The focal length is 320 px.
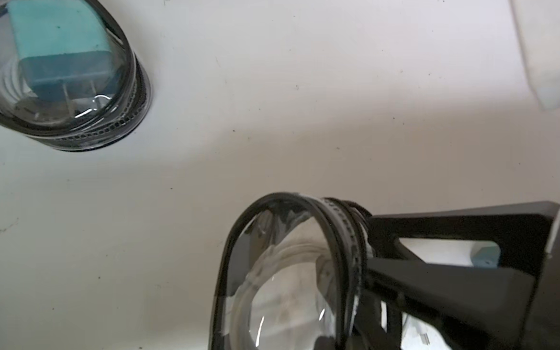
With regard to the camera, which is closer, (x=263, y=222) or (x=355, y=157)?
(x=263, y=222)

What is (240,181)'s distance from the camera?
22.1cm

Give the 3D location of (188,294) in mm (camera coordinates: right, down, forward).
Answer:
(-51, 65, 202)

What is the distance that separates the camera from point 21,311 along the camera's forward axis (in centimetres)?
19.3

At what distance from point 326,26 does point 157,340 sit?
0.235 metres

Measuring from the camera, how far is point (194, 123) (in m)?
0.226

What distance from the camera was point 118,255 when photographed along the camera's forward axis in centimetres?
20.4

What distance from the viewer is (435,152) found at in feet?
0.804

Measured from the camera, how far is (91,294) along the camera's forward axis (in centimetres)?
19.8

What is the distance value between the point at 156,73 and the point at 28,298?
13.7cm

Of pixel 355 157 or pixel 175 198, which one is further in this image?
pixel 355 157

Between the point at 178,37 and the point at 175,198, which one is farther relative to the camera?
the point at 178,37

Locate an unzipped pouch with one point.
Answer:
(280, 308)

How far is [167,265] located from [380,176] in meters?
0.151

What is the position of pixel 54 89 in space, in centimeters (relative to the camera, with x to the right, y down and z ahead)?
(-11.4, -4.2, 19.3)

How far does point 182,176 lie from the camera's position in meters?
0.218

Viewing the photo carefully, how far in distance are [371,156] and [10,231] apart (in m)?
0.217

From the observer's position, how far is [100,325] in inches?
7.67
